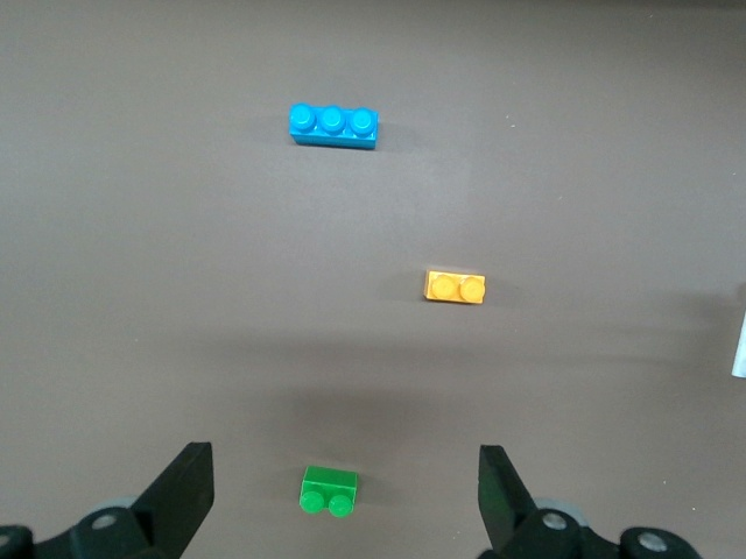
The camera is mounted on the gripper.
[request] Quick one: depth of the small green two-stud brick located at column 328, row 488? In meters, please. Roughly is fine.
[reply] ~0.52 m
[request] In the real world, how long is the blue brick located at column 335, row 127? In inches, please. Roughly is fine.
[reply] ~4 in
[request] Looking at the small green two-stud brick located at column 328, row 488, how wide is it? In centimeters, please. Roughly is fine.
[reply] ~6 cm
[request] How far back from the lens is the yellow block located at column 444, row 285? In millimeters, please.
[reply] ~495 mm
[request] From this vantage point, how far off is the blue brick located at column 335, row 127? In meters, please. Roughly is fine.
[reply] ~0.48 m
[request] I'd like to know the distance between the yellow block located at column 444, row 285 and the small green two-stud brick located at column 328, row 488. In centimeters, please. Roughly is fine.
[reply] ~27 cm
